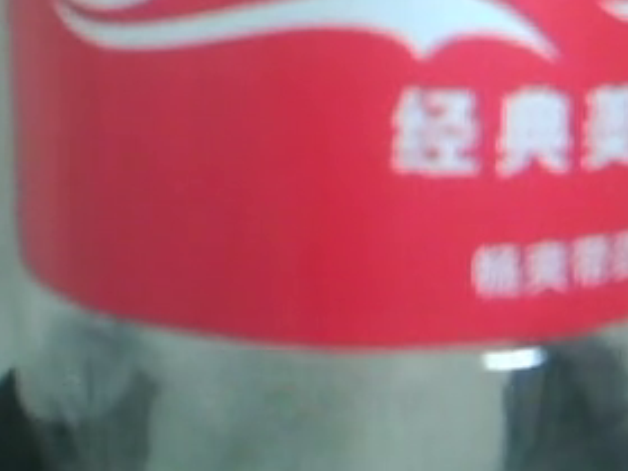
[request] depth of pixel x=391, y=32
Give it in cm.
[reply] 6.5 centimeters.
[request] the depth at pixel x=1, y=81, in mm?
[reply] 135 millimeters.
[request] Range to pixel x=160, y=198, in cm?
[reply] 6.9 centimeters.
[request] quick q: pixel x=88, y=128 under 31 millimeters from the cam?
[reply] No.
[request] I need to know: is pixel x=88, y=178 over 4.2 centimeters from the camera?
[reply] Yes.
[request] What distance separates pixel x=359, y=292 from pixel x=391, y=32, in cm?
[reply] 1.6 centimeters.
